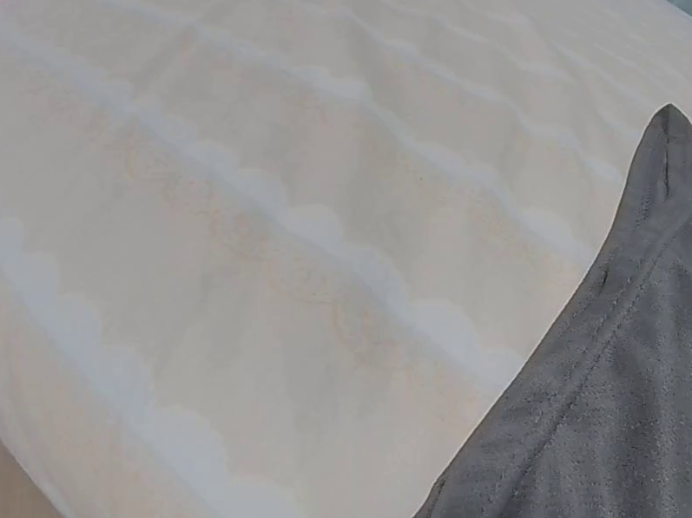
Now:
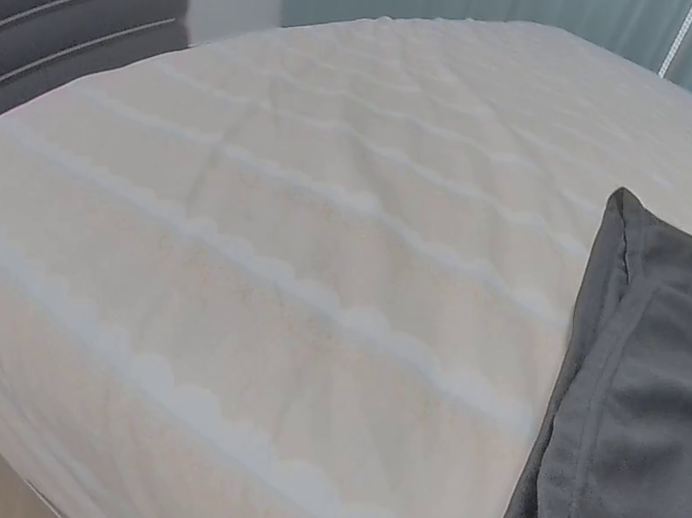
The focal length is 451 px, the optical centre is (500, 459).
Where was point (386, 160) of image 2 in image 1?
[390, 51]
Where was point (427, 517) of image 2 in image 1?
[349, 506]
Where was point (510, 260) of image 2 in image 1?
[525, 175]
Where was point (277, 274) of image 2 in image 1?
[215, 160]
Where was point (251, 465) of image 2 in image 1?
[124, 407]
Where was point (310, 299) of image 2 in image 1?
[248, 192]
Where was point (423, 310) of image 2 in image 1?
[396, 217]
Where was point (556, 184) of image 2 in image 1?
[594, 105]
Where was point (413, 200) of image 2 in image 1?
[413, 94]
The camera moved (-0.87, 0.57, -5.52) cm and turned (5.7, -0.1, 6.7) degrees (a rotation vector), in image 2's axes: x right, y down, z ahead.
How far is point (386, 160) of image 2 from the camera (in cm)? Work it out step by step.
In image 1: (390, 51)
Lens distortion: too large to triangulate
Depth by eye ≈ 27.8 cm
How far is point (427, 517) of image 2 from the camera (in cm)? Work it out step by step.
In image 1: (349, 506)
Lens distortion: small
Corrected for the turn = (349, 506) rotated by (-5.7, 0.1, -6.7) degrees = (357, 570)
Parallax in x = 357 - 427 = -70 px
Pixels from centre = 357 - 500 = -143 px
Depth = (focal length * move right - pixels from centre * move ahead) / parallax = (451 * (-0.87) - (-143) * (-5.52)) / (-70) = (-392.37 - 789.36) / (-70) = -1181.73 / (-70) = 16.9 cm
